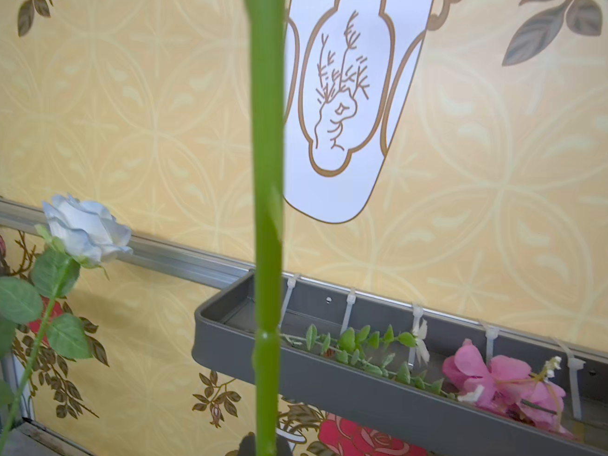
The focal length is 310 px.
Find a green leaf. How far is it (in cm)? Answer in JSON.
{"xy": [18, 300], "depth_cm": 29.7}
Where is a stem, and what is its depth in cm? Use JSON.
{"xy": [59, 281], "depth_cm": 30.2}
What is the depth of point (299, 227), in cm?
35.0
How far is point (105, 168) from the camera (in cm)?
41.6
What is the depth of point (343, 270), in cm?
34.4
